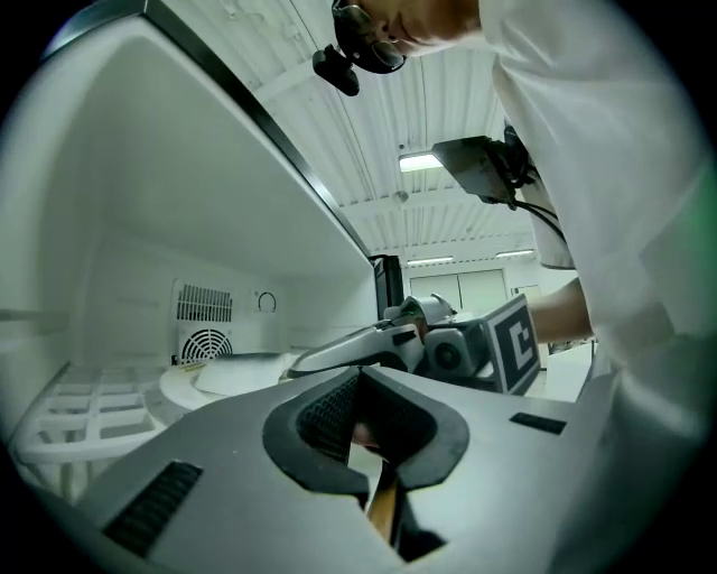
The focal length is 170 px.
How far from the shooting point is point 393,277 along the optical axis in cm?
39.2

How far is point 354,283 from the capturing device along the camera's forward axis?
0.39 meters

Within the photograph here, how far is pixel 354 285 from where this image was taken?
0.39 meters

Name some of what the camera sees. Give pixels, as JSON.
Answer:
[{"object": "ribbed ceiling", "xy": [336, 122]}, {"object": "strip light", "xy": [422, 163]}]
